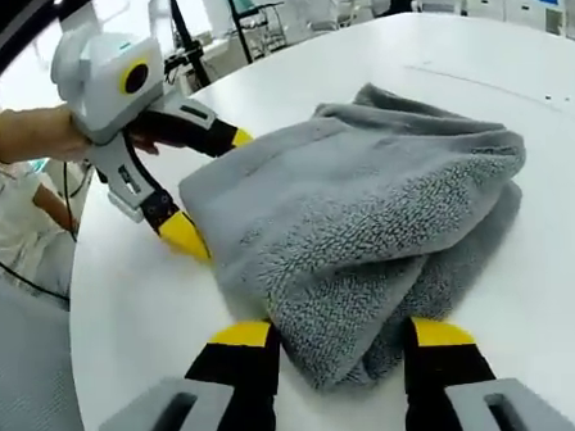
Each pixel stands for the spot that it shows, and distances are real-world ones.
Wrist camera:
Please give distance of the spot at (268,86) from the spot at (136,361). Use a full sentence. Measured in 3D, the distance from the spot at (268,86) to the spot at (136,361) is 0.459 m.
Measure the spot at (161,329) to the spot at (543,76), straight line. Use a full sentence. As the crow flies, the spot at (161,329) to the spot at (543,76) is 0.558 m.
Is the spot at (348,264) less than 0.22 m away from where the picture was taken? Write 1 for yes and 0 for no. 1
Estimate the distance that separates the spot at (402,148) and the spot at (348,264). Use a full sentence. The Euclidean distance from the spot at (402,148) to the spot at (348,264) measures 0.085 m.
